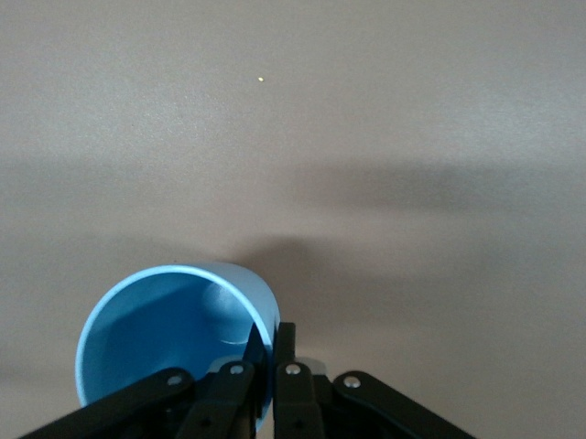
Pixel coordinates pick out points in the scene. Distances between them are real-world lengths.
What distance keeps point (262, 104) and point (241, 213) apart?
7.1cm

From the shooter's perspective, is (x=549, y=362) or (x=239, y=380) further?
(x=549, y=362)

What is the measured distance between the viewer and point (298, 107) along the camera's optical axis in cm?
22.4

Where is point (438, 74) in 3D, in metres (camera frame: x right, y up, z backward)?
(0.089, 0.093, -0.220)

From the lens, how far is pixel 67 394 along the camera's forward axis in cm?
26.5

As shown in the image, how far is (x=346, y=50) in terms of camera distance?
0.714 ft

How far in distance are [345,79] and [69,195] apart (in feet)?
0.648

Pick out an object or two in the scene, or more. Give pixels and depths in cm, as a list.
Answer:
- light-blue cup [166, 337]: 19.2 cm

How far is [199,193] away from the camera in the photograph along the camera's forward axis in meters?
0.235

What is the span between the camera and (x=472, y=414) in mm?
264

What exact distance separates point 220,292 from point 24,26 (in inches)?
8.06

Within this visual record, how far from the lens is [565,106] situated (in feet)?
0.731

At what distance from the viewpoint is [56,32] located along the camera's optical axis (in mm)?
217

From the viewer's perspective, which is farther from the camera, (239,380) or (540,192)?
(540,192)

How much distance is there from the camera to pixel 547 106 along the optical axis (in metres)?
0.223

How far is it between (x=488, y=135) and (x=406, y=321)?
136mm

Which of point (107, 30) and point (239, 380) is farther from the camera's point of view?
point (107, 30)

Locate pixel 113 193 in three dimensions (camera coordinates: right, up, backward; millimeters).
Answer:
(-121, 20, -236)
